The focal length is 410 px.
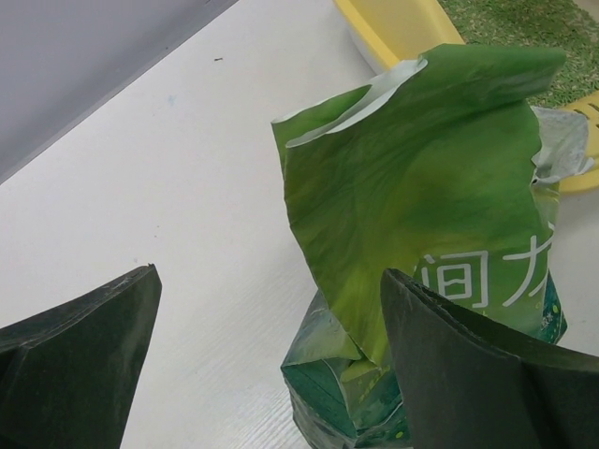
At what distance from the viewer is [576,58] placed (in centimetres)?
42.8

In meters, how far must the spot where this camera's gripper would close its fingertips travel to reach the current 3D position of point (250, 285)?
0.26

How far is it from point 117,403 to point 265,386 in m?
0.27

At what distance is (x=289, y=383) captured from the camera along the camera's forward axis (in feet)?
0.77

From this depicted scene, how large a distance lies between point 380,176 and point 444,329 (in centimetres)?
6.8

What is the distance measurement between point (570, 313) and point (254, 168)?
1.091 feet

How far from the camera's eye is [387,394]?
21.3 centimetres

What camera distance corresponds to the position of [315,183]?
4.59 inches

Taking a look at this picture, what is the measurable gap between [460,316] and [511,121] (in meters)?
0.10

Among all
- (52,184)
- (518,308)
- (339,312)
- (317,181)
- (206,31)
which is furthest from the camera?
(206,31)

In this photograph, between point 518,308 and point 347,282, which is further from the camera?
point 518,308

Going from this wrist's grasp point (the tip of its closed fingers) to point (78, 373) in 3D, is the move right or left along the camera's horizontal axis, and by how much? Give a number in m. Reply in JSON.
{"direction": "left", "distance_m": 0.040}

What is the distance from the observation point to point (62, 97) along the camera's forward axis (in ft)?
1.81

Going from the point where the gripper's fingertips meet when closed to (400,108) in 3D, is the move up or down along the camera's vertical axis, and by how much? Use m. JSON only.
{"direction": "up", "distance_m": 0.053}

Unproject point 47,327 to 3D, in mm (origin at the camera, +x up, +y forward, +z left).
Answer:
(-22, 85, 55)

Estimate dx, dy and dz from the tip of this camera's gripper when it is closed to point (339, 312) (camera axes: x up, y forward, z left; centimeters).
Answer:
(-1.4, 0.1, -2.5)

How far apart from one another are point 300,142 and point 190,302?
13.49 inches

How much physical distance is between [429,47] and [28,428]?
0.36 m

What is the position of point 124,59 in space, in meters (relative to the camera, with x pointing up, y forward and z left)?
(0.238, 0.573, 0.253)

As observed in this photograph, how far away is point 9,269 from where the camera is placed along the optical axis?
46.8 cm

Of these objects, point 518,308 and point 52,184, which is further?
point 52,184

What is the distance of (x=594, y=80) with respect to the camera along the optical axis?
16.22 inches

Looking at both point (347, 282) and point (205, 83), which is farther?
point (205, 83)

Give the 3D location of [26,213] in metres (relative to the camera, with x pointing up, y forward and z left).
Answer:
(0.014, 0.499, 0.347)

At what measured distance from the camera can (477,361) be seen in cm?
7.5

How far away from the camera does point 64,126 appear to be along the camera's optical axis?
0.56 m

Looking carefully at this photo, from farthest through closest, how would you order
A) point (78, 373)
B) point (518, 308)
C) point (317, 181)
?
point (518, 308), point (317, 181), point (78, 373)
